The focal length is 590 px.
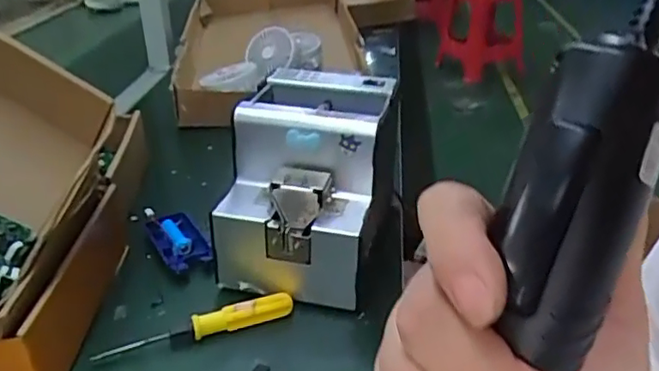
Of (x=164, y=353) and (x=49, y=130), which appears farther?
(x=49, y=130)

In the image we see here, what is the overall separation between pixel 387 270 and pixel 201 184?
240mm

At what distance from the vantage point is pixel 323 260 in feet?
1.54

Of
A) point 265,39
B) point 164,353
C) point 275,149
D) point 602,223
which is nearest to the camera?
point 602,223

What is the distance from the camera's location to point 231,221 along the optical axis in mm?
471

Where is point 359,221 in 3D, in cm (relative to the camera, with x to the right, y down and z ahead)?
(2.4, 2.9, 47.0)

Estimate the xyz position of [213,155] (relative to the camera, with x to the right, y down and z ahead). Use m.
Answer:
(-0.150, -0.038, 0.760)

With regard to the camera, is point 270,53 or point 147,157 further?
point 270,53

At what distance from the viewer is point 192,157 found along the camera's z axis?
2.432 ft

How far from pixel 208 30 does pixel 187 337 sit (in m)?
0.97

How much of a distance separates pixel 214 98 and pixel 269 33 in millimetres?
218

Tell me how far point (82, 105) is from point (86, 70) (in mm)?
1374

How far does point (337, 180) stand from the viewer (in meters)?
0.50

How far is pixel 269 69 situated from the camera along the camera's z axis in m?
0.95

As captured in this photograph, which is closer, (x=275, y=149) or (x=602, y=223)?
(x=602, y=223)

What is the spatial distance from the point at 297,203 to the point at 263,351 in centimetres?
11.7

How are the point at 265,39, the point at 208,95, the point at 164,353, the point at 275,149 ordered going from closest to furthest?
the point at 164,353
the point at 275,149
the point at 208,95
the point at 265,39

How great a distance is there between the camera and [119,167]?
69.5cm

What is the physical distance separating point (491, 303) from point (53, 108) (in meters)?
0.44

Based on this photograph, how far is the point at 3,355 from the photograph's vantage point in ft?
1.22

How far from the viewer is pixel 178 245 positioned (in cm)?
55.5

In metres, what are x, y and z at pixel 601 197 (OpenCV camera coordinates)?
(0.075, 0.003, 0.162)

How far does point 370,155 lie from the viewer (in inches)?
18.87
